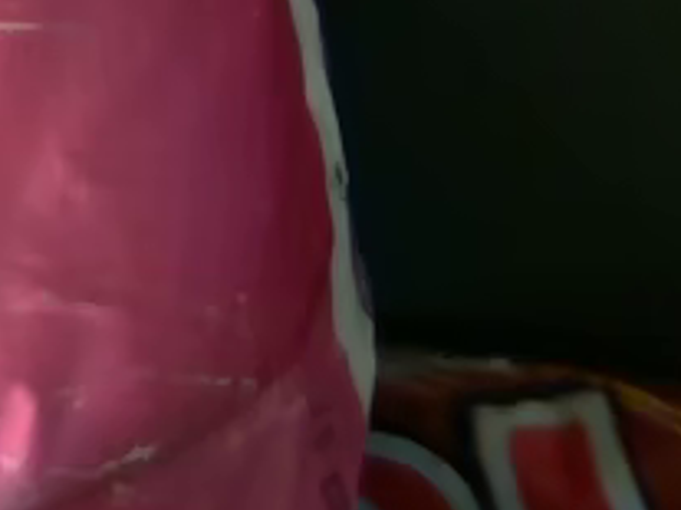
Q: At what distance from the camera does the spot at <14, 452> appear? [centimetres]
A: Looks like 6.4 centimetres.
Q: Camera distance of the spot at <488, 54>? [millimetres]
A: I'd say 113 millimetres.
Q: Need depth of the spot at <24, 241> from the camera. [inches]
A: Somewhere near 2.5 inches.
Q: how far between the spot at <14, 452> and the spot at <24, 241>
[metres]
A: It's about 0.013 metres.
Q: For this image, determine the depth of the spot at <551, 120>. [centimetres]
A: About 11.5 centimetres from the camera.
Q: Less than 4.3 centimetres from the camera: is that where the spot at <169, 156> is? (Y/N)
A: N.
